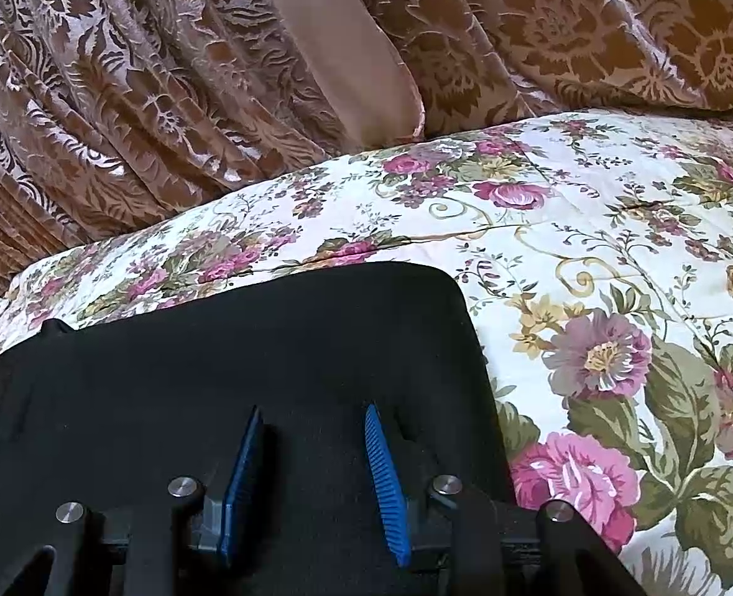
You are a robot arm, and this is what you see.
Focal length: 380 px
How much more remote from the camera is the spot at pixel (x=525, y=226) than the spot at pixel (x=531, y=478)? Answer: Approx. 0.132 meters.
Give the depth of the spot at pixel (x=537, y=427) relative to the camera. Answer: Approx. 0.130 meters.
Estimate depth: the spot at pixel (x=211, y=251). Answer: Approx. 0.342 meters.
